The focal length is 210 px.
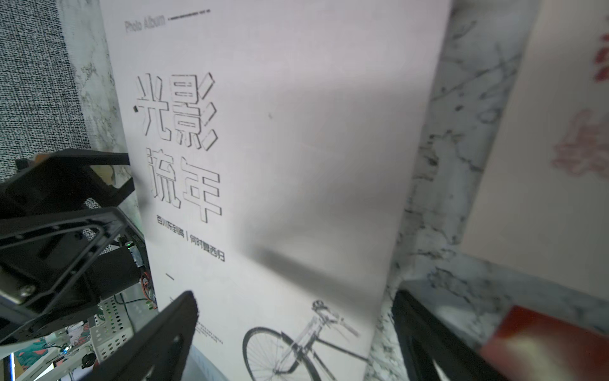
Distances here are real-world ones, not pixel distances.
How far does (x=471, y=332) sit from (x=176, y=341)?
0.11 metres

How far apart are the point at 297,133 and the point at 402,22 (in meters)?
0.05

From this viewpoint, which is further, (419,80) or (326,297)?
(326,297)

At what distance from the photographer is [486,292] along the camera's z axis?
7.5cm

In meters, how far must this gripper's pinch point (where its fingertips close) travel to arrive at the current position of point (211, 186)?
0.08

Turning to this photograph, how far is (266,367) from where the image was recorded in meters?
0.16

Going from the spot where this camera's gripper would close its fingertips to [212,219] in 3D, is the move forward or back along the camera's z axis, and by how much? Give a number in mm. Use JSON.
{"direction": "forward", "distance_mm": 40}

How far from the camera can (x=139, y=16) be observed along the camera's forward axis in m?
0.12

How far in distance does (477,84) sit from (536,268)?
0.06m

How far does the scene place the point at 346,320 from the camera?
111 millimetres

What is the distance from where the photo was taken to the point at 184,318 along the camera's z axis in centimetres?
8.6

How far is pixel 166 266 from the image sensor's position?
7.76 inches

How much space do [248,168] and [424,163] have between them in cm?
7.7

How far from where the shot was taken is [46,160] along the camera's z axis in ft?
0.55

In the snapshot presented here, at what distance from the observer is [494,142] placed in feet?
0.22

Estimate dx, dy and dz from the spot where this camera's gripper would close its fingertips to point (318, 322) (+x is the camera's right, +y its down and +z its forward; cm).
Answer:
(1.2, 2.3, 2.7)

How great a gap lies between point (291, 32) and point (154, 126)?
114mm

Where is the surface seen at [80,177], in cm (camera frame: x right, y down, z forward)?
(-18.8, -0.6, 18.4)

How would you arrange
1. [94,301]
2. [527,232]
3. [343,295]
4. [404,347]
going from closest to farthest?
[527,232], [404,347], [343,295], [94,301]

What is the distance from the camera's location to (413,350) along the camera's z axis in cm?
8.3

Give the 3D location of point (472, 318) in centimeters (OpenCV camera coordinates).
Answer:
(6.6, 4.7, 8.0)

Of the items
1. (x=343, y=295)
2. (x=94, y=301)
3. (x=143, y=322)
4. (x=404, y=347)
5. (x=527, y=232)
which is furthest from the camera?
(x=143, y=322)

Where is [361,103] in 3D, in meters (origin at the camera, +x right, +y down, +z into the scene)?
(0.023, -0.027, 0.075)

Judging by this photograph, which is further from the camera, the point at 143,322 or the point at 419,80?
the point at 143,322

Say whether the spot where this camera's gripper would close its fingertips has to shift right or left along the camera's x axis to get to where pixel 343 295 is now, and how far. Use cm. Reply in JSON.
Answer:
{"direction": "right", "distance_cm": 2.4}

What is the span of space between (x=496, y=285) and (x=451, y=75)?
68mm

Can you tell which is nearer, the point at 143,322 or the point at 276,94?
the point at 276,94
